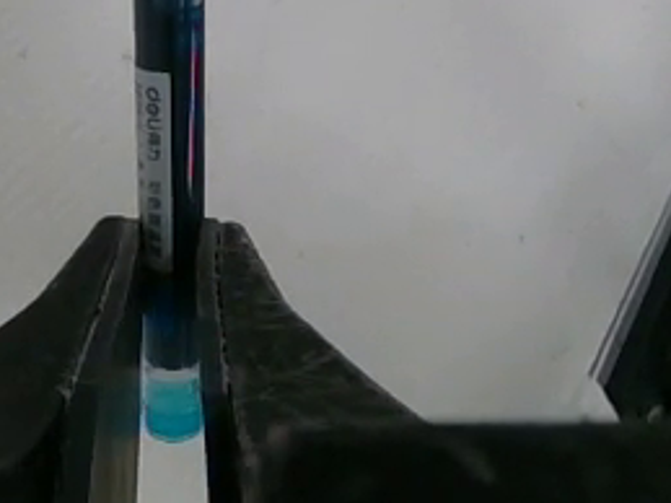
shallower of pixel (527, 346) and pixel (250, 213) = Pixel (250, 213)
